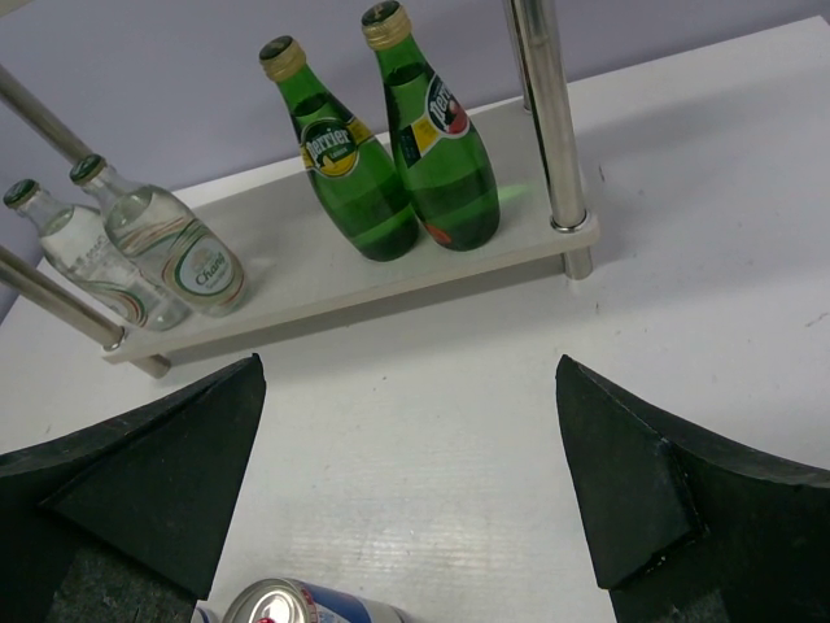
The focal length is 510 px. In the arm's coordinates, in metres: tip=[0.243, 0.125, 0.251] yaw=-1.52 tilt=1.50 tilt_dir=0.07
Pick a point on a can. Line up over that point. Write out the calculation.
Can: at (278, 600)
Spot straight below the gripper: (552, 540)
Error right in the picture ≈ -0.115 m
Error up in the picture ≈ -0.044 m
Picture right, in the arm's axes = (cos(yaw), sin(yaw)) = (cos(-1.52), sin(-1.52)) = (0.051, -0.999)
Picture up, in the arm's axes = (-sin(yaw), cos(yaw)) = (0.999, 0.051)
Move = error right · picture right + error up · picture up = -0.115 · (0.051, -0.999) + (-0.044) · (0.999, 0.051) = (-0.050, 0.113) m
New position = tip + move = (0.243, 0.125) + (-0.050, 0.113) = (0.193, 0.238) m
Length of the move = √((-0.050)² + 0.113²) = 0.124 m
Lined up to begin with (within 0.02 m)? 0.124 ≥ 0.02, so no
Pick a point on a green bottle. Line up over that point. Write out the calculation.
Green bottle: at (355, 181)
Spot straight below the gripper: (552, 540)
Error right in the picture ≈ -0.087 m
Error up in the picture ≈ 0.224 m
Picture right, in the arm's axes = (cos(yaw), sin(yaw)) = (cos(-1.52), sin(-1.52)) = (0.051, -0.999)
Picture up, in the arm's axes = (-sin(yaw), cos(yaw)) = (0.999, 0.051)
Move = error right · picture right + error up · picture up = -0.087 · (0.051, -0.999) + 0.224 · (0.999, 0.051) = (0.219, 0.098) m
New position = tip + move = (0.243, 0.125) + (0.219, 0.098) = (0.462, 0.223) m
Length of the move = √(0.219² + 0.098²) = 0.240 m
Lined up to begin with (within 0.02 m)? 0.240 ≥ 0.02, so no
